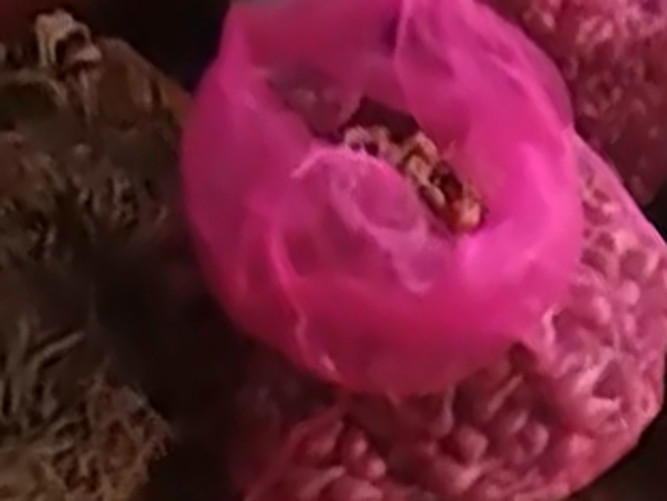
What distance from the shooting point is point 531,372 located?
1059mm

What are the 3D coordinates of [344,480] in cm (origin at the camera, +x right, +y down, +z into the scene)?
(0.8, 17.0, 111.8)

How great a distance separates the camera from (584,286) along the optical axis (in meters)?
1.070

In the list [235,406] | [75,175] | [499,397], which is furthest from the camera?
[75,175]

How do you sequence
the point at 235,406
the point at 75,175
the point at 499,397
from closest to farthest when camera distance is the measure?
the point at 499,397 → the point at 235,406 → the point at 75,175

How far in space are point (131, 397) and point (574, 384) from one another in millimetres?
339

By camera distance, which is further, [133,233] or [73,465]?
[133,233]

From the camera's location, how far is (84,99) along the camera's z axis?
1.408 m

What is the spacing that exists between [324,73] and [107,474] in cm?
35.8

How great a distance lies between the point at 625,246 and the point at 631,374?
9.7 centimetres

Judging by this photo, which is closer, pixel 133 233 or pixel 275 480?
pixel 275 480

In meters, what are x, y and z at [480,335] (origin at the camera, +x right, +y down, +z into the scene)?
(0.100, 0.058, 1.024)

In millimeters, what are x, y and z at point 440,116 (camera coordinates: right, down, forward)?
(79, -100, 1124)

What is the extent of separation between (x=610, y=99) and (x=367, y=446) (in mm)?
426

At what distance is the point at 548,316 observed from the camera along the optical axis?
103.8 centimetres

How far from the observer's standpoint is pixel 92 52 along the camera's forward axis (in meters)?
1.449

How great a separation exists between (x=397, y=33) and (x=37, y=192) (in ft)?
1.174

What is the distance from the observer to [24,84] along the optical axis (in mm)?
1397

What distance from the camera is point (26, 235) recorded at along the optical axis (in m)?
1.236

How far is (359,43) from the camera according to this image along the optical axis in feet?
3.961

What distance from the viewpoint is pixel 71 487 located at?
1.135 m

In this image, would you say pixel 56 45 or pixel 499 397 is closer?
pixel 499 397

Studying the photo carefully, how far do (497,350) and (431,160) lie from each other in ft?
0.669
